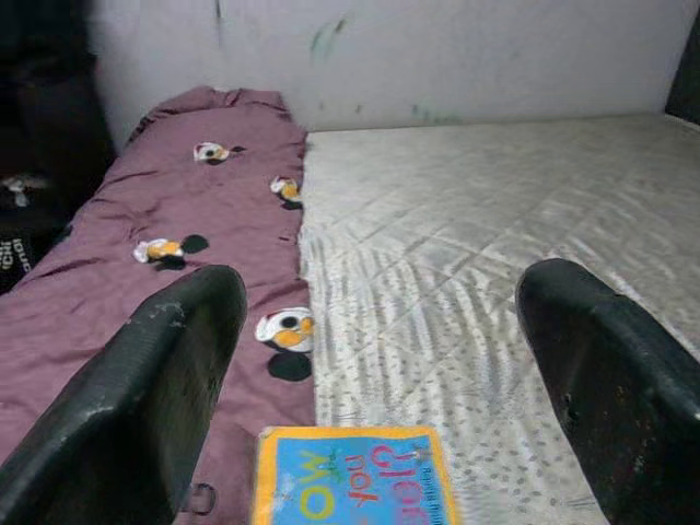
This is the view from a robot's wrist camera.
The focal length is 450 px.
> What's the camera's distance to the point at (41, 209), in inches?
41.7 inches
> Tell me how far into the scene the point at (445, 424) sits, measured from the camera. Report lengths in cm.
42.1 centimeters
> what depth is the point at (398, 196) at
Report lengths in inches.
36.1 inches
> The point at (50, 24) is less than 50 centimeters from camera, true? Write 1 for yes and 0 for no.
0
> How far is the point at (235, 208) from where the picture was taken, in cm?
87.1 centimeters
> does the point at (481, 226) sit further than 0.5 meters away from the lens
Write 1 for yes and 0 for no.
1
